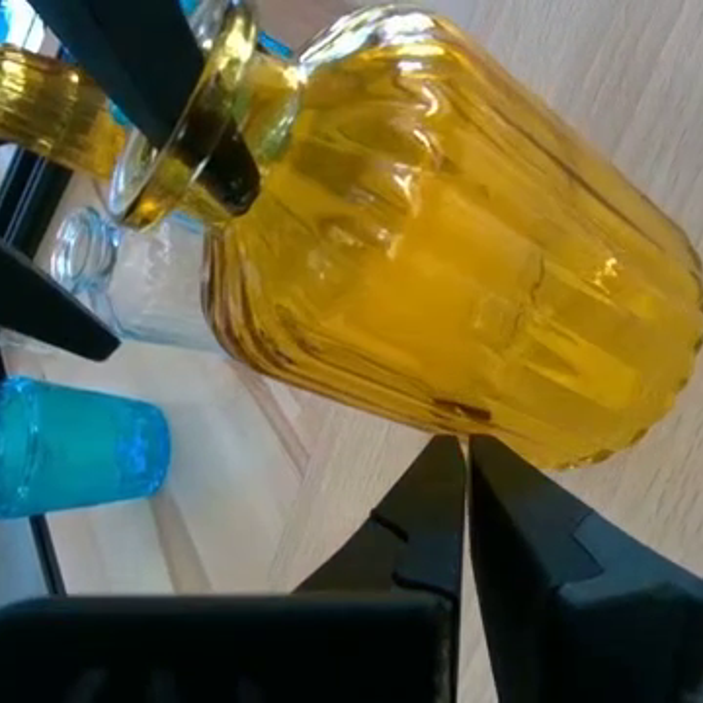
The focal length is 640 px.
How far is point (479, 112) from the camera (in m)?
0.091
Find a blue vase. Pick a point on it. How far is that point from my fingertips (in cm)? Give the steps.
Where the fingertips would meet: at (465, 459), depth ≈ 10.9 cm
Blue vase: at (63, 450), depth ≈ 30.6 cm
Ahead = object depth − fingertip depth = 30.6 − 10.9 = 19.7 cm
Right of the fingertips ≈ -17.6 cm
Down from the fingertips ≈ 3.0 cm
Straight-line distance = √(ahead² + right² + down²) = √(19.7² + (-17.6)² + 3.0²) = 26.6 cm
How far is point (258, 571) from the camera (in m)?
0.294
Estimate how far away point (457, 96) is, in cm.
8.9
